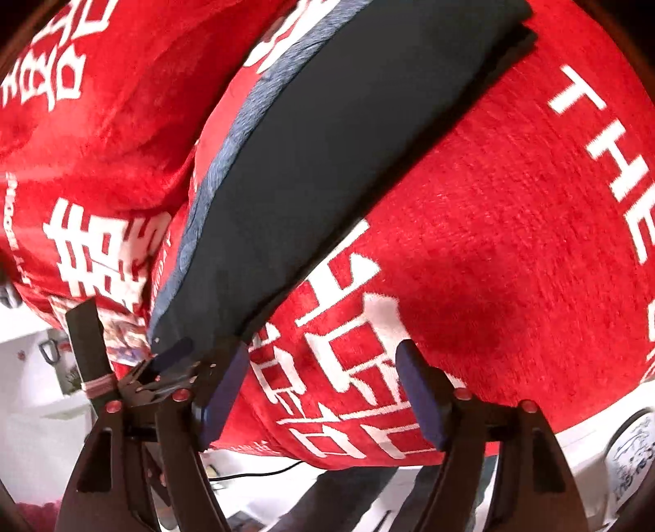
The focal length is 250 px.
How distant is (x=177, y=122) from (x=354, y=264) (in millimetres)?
338

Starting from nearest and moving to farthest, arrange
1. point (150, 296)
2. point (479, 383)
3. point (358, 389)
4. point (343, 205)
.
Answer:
point (479, 383)
point (343, 205)
point (358, 389)
point (150, 296)

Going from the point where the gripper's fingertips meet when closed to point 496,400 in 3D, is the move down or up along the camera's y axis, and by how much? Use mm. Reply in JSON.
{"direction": "down", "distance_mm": 30}

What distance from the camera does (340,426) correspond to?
0.640ft

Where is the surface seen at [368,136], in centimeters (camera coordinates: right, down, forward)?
(2.5, -7.7, 12.2)

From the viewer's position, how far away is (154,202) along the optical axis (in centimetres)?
36.6

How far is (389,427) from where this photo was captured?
0.163 meters

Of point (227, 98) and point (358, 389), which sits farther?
point (227, 98)

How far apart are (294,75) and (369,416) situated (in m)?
0.270

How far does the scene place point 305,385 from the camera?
0.206m

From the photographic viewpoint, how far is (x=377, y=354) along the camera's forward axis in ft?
0.508

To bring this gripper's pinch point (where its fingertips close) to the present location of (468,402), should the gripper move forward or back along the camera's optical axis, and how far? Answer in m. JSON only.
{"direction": "back", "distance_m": 0.064}

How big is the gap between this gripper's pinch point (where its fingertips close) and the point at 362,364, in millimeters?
48

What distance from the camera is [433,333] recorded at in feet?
0.421

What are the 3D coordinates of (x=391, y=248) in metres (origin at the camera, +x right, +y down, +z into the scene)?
(0.039, -0.017, 0.138)

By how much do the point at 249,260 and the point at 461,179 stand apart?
0.549ft

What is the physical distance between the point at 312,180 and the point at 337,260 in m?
0.054

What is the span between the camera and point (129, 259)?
44.1 centimetres

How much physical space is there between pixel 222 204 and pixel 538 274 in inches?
9.93

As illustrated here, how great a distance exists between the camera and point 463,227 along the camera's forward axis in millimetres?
108

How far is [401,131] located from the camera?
0.363 ft

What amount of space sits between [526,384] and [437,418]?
71mm

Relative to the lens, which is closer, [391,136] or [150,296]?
[391,136]

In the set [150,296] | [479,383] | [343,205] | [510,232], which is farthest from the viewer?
[150,296]

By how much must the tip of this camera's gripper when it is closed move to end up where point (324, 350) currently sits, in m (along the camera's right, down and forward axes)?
(0.000, 0.017, 0.053)

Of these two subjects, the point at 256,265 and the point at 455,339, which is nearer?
the point at 455,339

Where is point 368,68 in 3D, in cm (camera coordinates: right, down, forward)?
(2.7, -12.7, 11.2)
